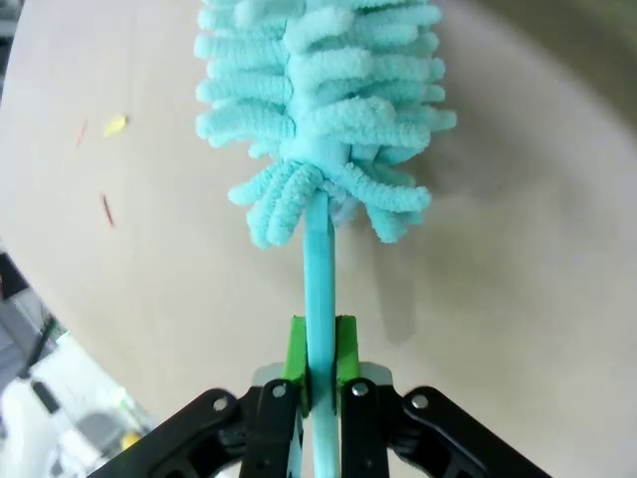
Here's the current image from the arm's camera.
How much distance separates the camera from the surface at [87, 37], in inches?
8.5
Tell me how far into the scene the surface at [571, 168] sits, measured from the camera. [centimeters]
14.0
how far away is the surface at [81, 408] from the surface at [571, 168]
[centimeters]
62.9
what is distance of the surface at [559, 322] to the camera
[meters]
0.164
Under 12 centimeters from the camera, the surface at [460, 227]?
no
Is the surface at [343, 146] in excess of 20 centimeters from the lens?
no
